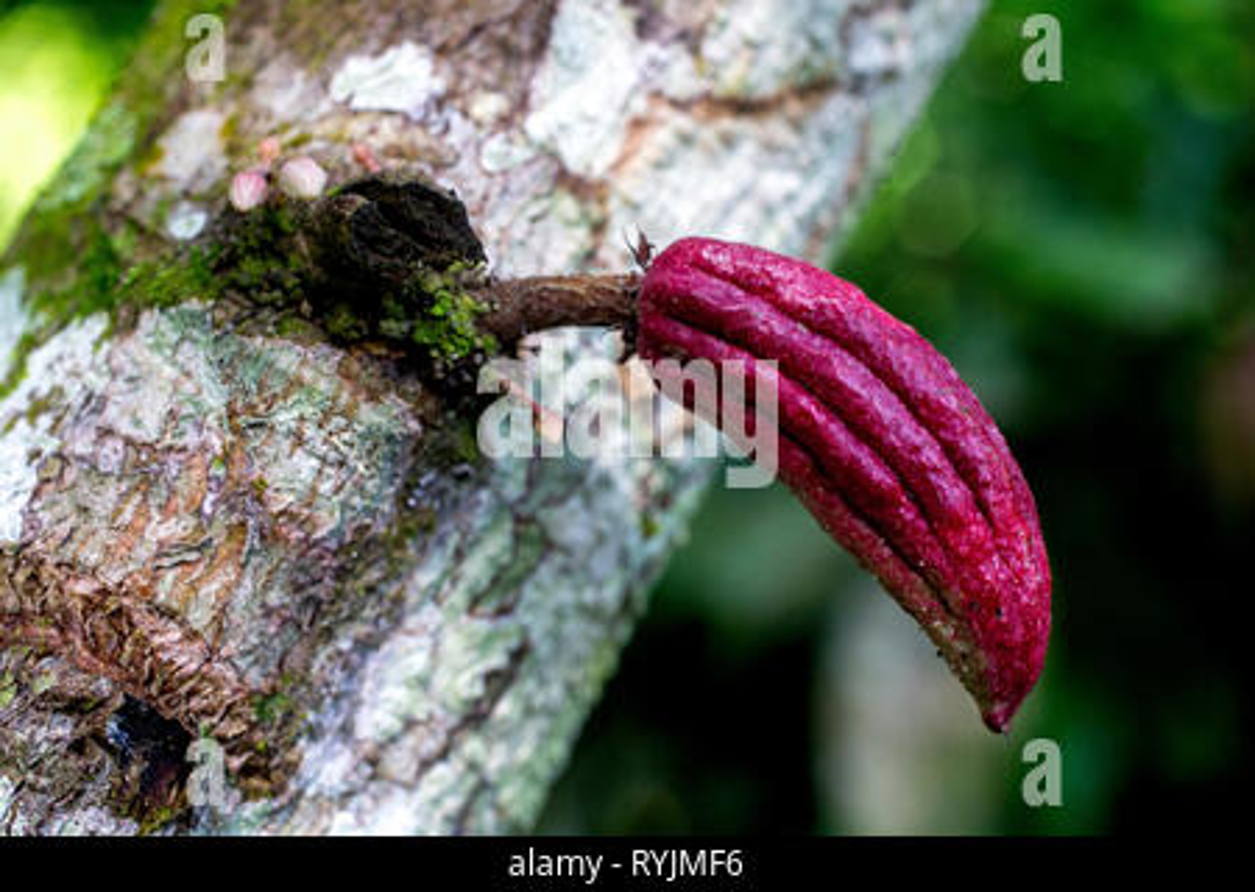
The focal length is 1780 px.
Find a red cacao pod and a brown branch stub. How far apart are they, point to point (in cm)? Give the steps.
Red cacao pod: pixel (877, 447), depth ≈ 40.7 cm
Brown branch stub: pixel (559, 305), depth ≈ 41.9 cm
Gap in the image plane ≈ 8.0 cm
Depth gap = 41.9 - 40.7 = 1.2 cm
Straight-line distance = √(gap in the image plane² + depth gap²) = √(8.0² + 1.2²) = 8.1 cm
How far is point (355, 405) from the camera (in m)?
0.412
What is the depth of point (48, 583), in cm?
39.4
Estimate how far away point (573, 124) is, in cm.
46.8
